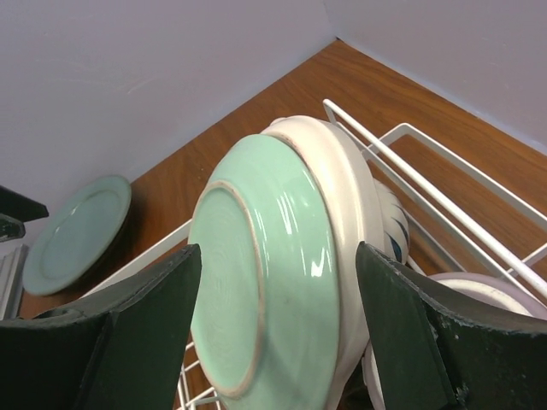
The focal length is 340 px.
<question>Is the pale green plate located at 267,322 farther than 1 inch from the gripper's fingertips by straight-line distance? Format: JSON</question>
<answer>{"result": true}</answer>
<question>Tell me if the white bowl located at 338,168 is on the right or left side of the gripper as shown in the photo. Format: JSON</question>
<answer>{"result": "right"}</answer>
